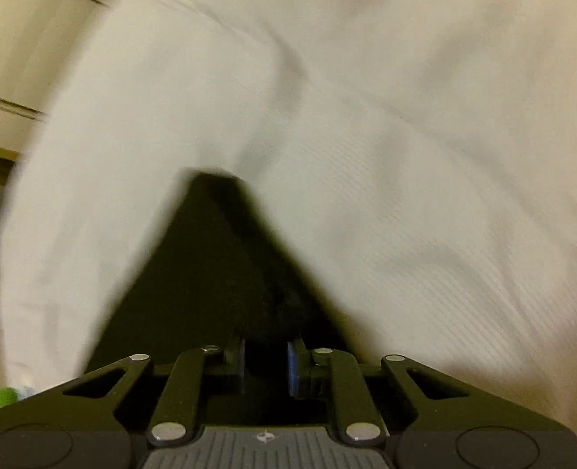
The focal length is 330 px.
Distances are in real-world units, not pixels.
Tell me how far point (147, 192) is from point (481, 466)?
0.375 m

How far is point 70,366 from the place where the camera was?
0.410 metres

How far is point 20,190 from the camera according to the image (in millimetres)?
853

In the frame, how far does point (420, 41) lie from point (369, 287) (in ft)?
0.580

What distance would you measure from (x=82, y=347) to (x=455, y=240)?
487 millimetres

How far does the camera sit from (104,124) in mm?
463

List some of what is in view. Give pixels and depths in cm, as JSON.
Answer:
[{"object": "white garment", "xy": [401, 182], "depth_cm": 18.9}]

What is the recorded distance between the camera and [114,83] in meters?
0.475

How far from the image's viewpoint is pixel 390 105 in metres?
0.201

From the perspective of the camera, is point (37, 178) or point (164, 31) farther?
point (37, 178)

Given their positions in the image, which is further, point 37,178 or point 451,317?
point 37,178

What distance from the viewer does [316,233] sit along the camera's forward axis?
0.213 metres

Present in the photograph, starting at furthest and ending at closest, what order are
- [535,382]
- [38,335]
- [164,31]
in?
[38,335] → [164,31] → [535,382]

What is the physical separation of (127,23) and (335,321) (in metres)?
0.700

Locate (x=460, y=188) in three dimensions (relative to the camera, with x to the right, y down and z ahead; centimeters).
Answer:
(10.0, -2.8, 16.9)

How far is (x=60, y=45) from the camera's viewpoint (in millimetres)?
1312

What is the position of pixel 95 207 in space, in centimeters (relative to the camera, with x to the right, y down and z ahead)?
(-28.7, -4.5, 42.6)

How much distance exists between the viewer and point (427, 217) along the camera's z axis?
177mm
